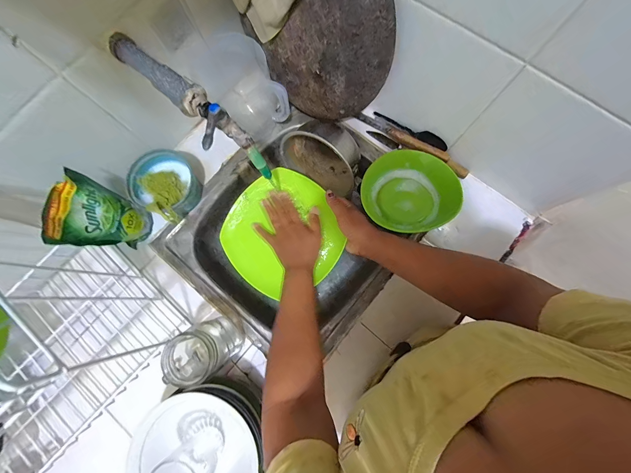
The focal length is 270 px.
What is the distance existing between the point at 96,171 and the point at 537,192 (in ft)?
2.47

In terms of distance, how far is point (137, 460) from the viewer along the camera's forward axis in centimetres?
36.4

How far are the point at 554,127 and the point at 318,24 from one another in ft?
1.14

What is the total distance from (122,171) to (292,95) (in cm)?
33.3

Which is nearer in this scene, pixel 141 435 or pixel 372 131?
pixel 141 435

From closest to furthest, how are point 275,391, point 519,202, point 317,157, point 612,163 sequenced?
point 275,391, point 612,163, point 519,202, point 317,157

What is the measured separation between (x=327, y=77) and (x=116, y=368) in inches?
22.65

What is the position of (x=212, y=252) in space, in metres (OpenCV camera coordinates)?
(-0.225, 0.035, 0.582)

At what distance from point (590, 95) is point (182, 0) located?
0.54 meters

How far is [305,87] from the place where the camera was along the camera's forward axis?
456 mm

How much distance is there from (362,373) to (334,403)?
0.07 meters

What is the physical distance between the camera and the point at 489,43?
1.042 ft

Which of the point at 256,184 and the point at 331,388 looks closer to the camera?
the point at 331,388

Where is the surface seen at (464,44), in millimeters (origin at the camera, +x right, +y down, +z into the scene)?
(187, -240, 333)

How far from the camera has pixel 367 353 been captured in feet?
1.52

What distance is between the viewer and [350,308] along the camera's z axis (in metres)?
0.48

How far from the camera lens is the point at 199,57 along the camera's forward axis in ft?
1.47

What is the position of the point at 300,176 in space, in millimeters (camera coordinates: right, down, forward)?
(-27, -111, 492)

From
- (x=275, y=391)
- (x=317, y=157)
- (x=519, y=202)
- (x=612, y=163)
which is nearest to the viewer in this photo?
(x=275, y=391)

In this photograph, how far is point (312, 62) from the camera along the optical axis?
0.41 m

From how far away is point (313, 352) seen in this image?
35.2 cm

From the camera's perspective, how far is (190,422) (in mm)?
399

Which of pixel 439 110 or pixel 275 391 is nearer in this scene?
pixel 275 391
